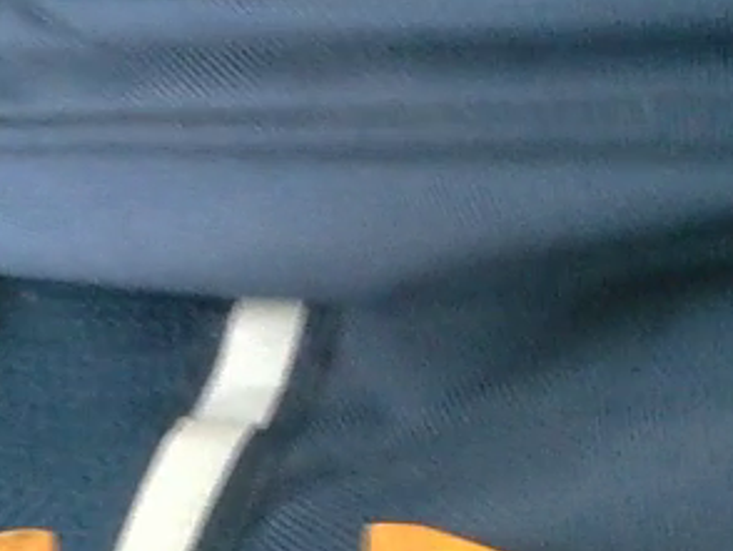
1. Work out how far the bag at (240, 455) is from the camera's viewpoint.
13.7 centimetres
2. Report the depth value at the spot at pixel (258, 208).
13.3 centimetres
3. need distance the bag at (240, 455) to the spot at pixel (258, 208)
3.4 centimetres
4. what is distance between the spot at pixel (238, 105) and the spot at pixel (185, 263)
2.5 centimetres
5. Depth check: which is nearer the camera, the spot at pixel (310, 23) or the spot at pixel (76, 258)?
the spot at pixel (310, 23)
